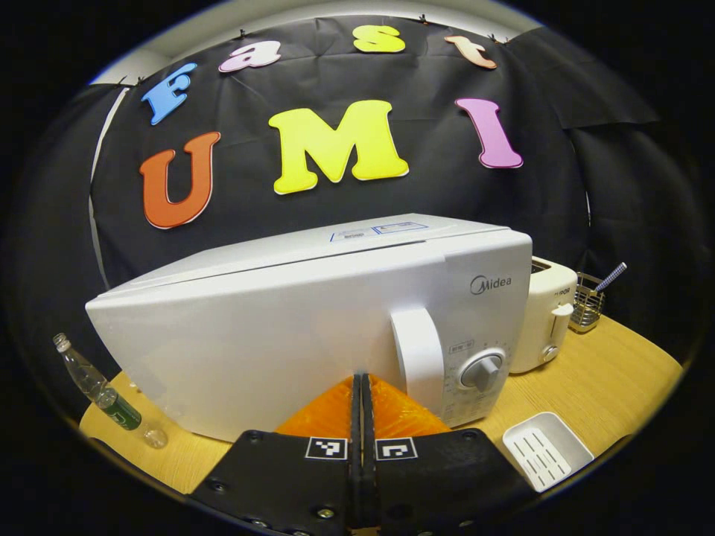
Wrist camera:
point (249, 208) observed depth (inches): 20.9
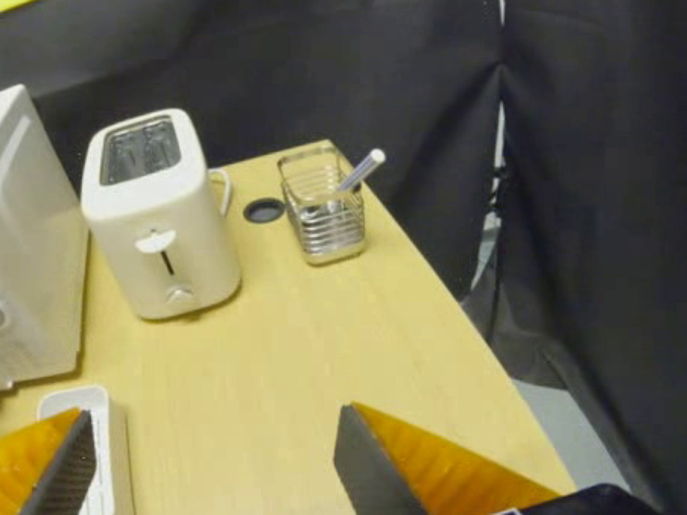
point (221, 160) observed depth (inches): 31.1
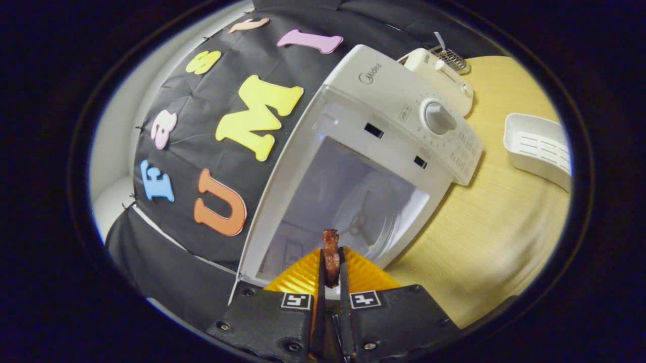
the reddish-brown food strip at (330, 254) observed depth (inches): 4.6
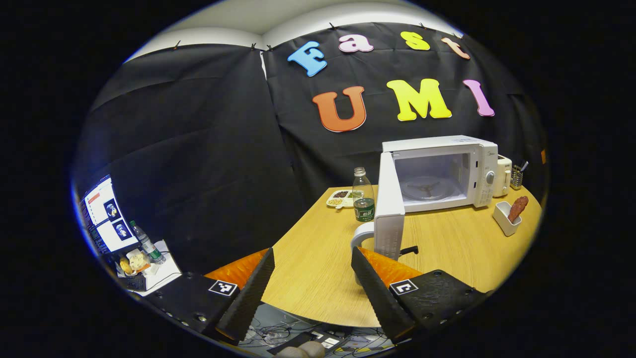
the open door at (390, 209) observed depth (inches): 5.4
